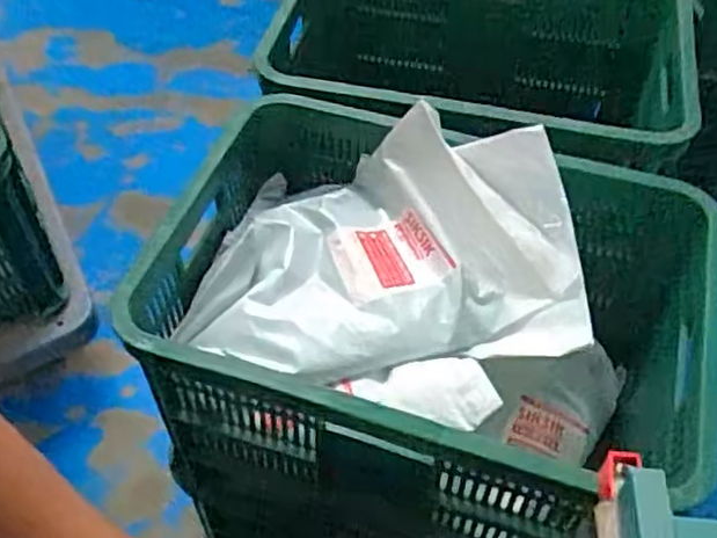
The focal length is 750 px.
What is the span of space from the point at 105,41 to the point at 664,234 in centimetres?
152.3

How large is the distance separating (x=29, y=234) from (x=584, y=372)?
743mm

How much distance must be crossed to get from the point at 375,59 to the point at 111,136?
2.333 feet

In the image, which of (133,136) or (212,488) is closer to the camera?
(212,488)

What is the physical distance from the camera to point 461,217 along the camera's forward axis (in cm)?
80.2

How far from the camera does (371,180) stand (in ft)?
2.765

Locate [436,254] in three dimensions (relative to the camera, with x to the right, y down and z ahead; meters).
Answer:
(0.081, -0.015, 0.792)

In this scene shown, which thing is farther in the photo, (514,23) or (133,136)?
(133,136)

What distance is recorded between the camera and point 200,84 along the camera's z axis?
1765mm

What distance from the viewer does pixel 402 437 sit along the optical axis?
1.962 feet

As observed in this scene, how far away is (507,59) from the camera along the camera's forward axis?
117.4 cm

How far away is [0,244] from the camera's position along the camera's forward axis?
1.002 m

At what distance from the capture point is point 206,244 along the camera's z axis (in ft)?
2.675

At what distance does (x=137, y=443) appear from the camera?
121.0 cm

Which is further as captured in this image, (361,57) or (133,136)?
(133,136)

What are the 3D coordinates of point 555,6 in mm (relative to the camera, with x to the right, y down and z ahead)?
(281, -375, 1082)

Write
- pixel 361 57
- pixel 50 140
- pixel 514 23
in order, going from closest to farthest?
1. pixel 514 23
2. pixel 361 57
3. pixel 50 140

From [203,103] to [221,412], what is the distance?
45.01 inches

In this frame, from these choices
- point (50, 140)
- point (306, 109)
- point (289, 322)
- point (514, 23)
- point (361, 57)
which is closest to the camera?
point (289, 322)

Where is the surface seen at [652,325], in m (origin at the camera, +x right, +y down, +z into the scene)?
(0.338, 0.065, 0.873)

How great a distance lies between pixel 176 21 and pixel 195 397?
157.9 cm

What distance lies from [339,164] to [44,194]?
2.071 ft

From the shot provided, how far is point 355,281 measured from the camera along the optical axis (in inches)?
30.69
